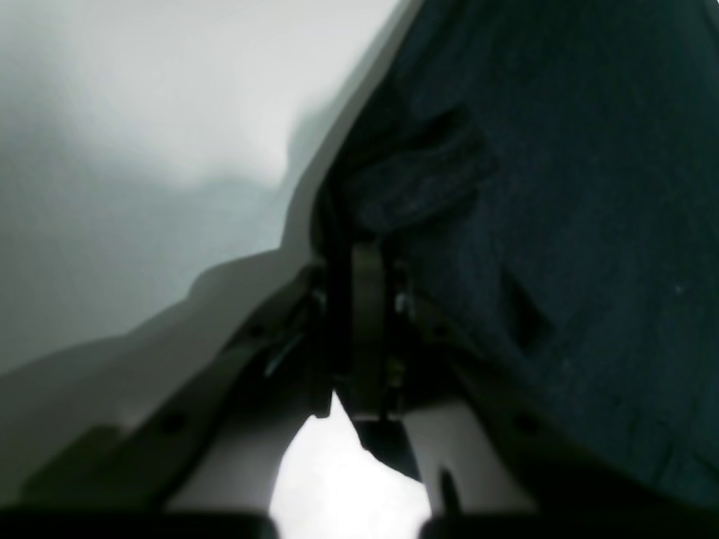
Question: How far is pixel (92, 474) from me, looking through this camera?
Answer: 54 millimeters.

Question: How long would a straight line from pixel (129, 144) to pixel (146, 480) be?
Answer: 91 millimeters.

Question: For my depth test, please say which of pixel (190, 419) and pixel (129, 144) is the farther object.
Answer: Pixel (129, 144).

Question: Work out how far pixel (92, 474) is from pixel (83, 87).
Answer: 96 millimeters.

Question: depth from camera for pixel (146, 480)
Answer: 53 millimeters.

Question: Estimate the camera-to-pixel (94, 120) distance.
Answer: 105 millimeters.

